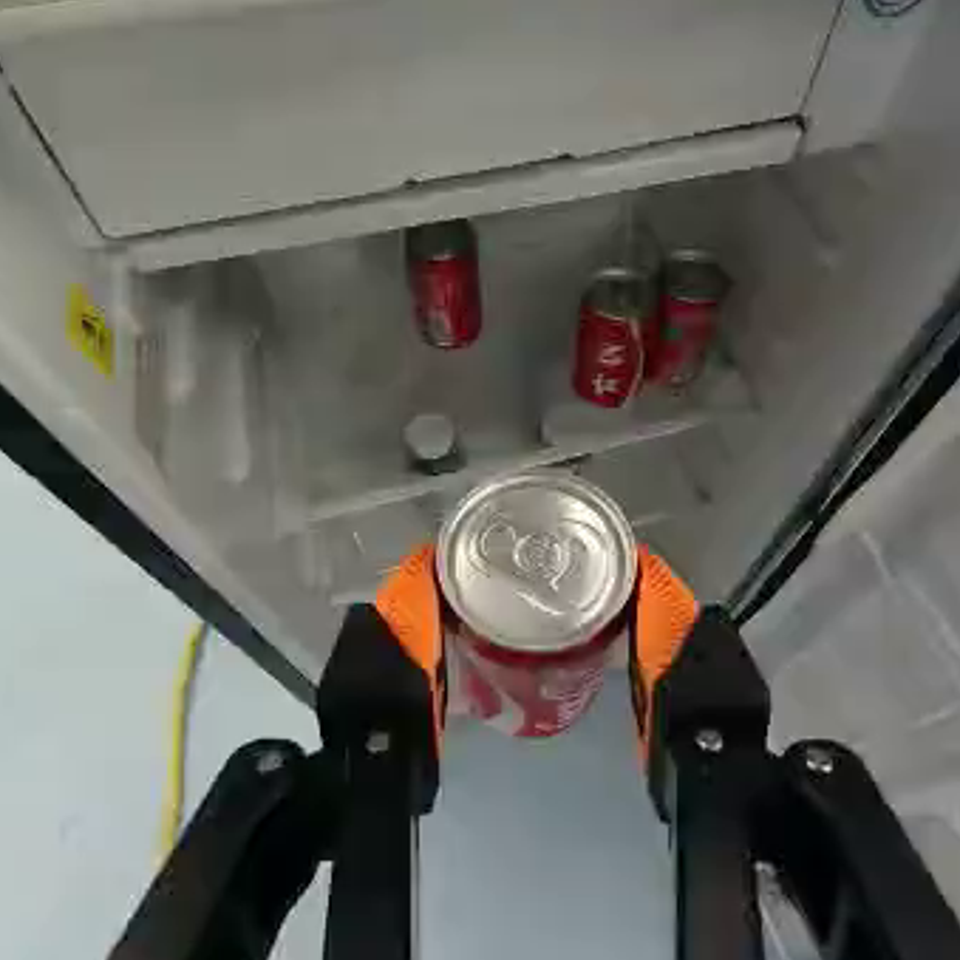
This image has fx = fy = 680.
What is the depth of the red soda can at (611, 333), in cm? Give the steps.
Physical span ≈ 10.6 cm
Opposite edges: (604, 406), (618, 268)
Span in pixels = √((618 − 604)² + (406 − 268)²) = 139 px
Distance from the camera = focal length × physical span ÷ span in pixels = 680 × 10.6 ÷ 139 = 51.9 cm
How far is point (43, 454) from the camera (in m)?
0.27
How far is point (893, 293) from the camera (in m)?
0.39
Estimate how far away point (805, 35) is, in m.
0.30
